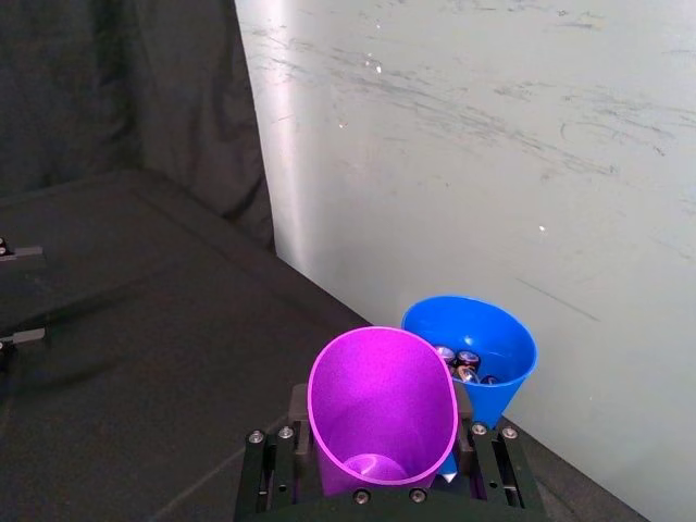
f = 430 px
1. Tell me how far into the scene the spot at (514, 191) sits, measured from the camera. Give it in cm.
58.0
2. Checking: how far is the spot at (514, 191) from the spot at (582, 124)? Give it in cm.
12.1
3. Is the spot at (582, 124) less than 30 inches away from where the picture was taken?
yes
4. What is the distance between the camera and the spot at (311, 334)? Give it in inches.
17.7
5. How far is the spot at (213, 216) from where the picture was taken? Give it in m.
0.638
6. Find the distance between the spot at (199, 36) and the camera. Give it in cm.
72.1
